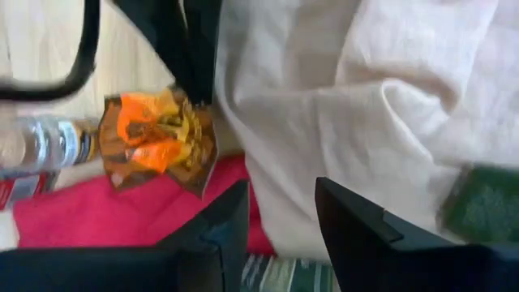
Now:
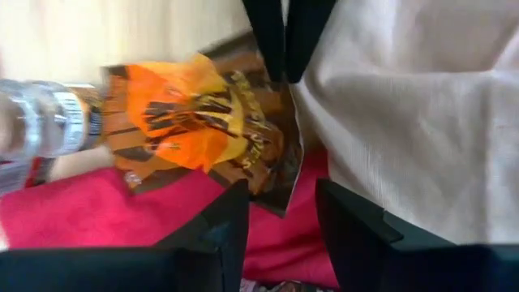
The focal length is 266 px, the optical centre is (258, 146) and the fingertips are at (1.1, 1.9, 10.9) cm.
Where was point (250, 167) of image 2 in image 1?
[191, 166]
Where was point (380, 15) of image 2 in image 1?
[270, 58]
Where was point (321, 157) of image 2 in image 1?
[238, 155]
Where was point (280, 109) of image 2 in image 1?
[209, 124]
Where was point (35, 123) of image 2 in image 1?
[44, 143]
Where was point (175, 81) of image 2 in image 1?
[150, 105]
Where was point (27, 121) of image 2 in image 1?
[39, 142]
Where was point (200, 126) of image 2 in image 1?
[162, 136]
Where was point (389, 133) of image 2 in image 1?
[277, 133]
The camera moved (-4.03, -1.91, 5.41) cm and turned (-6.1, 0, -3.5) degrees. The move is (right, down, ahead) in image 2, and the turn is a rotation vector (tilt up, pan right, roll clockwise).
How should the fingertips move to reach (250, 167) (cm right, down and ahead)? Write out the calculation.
In image 1: (191, 166)
Lens distortion: small
With the camera's turn undone = (191, 166) rotated by (6.1, 0, 3.5) degrees = (191, 134)
Disparity in x = 191 - 250 = -59 px
Pixels from centre = 191 - 258 = -67 px
Depth = (focal length * move right - pixels from centre * move ahead) / disparity = (266 * (-4.03) - (-67) * 5.41) / (-59) = (-1071.98 - (-362.47)) / (-59) = -709.51 / (-59) = 12.0 cm
Right of the camera = (x - centre x) * depth / focal length = (250 - 258) * 12.0 / 266 = -0.4 cm
Down from the camera = (y - centre y) * depth / focal length = (167 - 146) * 12.0 / 266 = 0.9 cm
Offset = (right, down, depth) - fingertips = (-0.4, 0.9, 12.0) - (1.1, 1.9, 10.9) = (-1.5, -1.0, 1.1) cm
If I closed now, would that point be between the fingertips? maybe
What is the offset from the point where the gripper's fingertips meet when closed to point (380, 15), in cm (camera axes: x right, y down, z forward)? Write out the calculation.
In image 1: (270, 58)
Lens distortion: small
With the camera's turn undone = (270, 58) rotated by (6.1, 0, 3.5) degrees = (277, 26)
Disparity in x = 277 - 380 = -103 px
Pixels from centre = 277 - 258 = 19 px
Depth = (focal length * move right - pixels from centre * move ahead) / disparity = (266 * (-4.03) - 19 * 5.41) / (-103) = (-1071.98 - 102.79) / (-103) = -1174.77 / (-103) = 11.4 cm
Right of the camera = (x - centre x) * depth / focal length = (380 - 258) * 11.4 / 266 = 5.2 cm
Down from the camera = (y - centre y) * depth / focal length = (15 - 146) * 11.4 / 266 = -5.6 cm
Offset = (right, down, depth) - fingertips = (5.2, -5.6, 11.4) - (1.1, 1.9, 10.9) = (4.1, -7.5, 0.5) cm
If I closed now, would that point be between the fingertips? no
